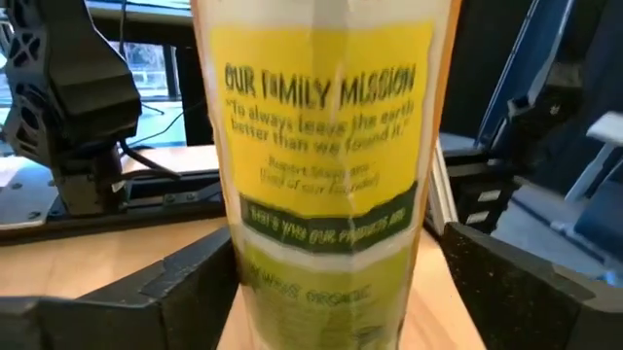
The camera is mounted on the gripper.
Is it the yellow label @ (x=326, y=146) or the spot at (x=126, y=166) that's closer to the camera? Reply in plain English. Looking at the yellow label @ (x=326, y=146) and the spot at (x=126, y=166), what sits nearer the lens is the yellow label @ (x=326, y=146).
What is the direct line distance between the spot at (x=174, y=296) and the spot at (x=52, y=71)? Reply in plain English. As the crow flies, the spot at (x=174, y=296) to the spot at (x=52, y=71) is 0.252 m.
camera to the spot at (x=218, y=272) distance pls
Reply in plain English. Seen from the camera, the spot at (x=218, y=272) lies at a depth of 0.083 m.
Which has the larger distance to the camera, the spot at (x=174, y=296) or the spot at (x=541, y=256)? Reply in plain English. When the spot at (x=174, y=296) and the spot at (x=541, y=256) are compared by camera distance, the farther is the spot at (x=541, y=256).
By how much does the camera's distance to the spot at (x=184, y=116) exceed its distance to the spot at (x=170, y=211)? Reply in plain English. Along the viewing axis, the spot at (x=184, y=116) lies beyond the spot at (x=170, y=211) by 0.415 m.
